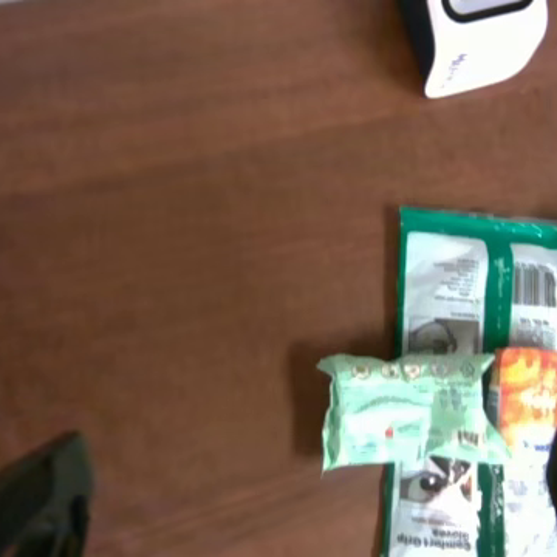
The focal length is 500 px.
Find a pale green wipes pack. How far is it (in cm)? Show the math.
Location: (404, 412)
Opposite edges: (327, 412), (481, 406)
Apparent span = sqrt((481 - 327)**2 + (412 - 406)**2) = 154 px
Real span ~ 10.0 cm
Distance = focal length * real span / apparent span = 500 * 10.0 / 154 = 32.5 cm
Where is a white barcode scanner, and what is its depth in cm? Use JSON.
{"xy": [477, 37], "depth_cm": 35.2}
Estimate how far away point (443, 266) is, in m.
0.37
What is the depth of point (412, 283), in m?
0.37
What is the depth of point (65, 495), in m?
0.09
